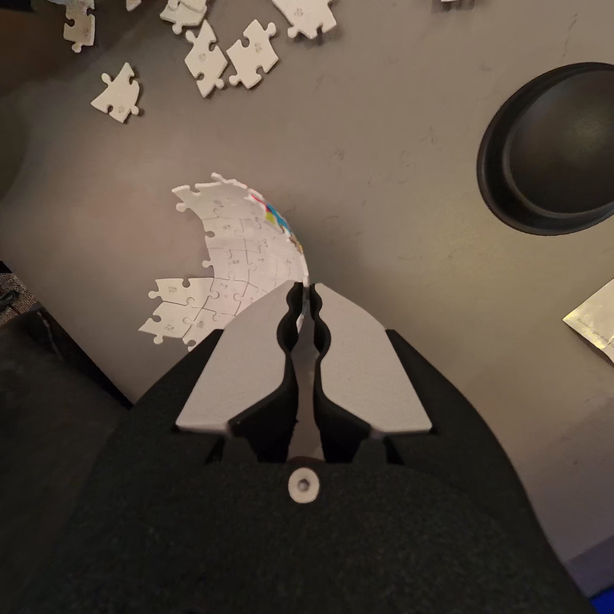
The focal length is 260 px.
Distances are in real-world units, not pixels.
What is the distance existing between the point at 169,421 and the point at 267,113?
196mm

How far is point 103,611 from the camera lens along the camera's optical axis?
0.117 ft

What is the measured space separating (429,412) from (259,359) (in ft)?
0.164

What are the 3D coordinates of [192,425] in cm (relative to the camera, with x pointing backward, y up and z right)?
(-6.3, -2.9, -2.8)

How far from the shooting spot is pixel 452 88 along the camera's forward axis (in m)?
0.156

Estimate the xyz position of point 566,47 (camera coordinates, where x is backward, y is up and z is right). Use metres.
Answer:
(-0.144, 0.145, 0.145)

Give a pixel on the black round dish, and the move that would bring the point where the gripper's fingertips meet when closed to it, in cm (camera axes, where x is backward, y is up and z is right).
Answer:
[558,153], offset (0.1, 7.5, 13.9)

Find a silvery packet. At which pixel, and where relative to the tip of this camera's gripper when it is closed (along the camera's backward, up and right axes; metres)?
[594,318], offset (-0.021, -0.018, 0.184)

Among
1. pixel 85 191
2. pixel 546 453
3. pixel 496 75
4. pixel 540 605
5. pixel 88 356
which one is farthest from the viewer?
pixel 88 356

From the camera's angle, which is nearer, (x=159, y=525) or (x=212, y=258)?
(x=159, y=525)

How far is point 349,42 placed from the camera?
0.161 m

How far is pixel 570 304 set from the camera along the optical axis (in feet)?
0.547

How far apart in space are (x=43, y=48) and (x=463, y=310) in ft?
1.189

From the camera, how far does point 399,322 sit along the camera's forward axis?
0.188 metres

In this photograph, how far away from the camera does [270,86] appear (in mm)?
173

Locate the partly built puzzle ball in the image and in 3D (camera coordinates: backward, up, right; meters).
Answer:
(239, 259), at (-0.191, 0.035, -0.050)

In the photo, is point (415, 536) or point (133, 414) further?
point (133, 414)

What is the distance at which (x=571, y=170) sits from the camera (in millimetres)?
142

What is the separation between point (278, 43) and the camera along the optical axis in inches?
6.58
